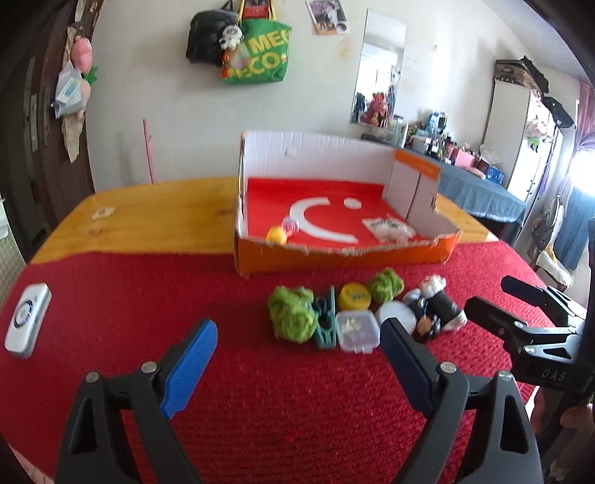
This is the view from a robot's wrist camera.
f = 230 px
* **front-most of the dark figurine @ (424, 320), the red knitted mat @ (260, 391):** red knitted mat
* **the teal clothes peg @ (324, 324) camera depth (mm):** 175
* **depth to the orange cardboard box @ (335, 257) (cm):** 21
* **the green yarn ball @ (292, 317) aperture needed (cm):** 3
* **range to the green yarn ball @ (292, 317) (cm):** 15
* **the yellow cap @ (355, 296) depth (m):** 0.20
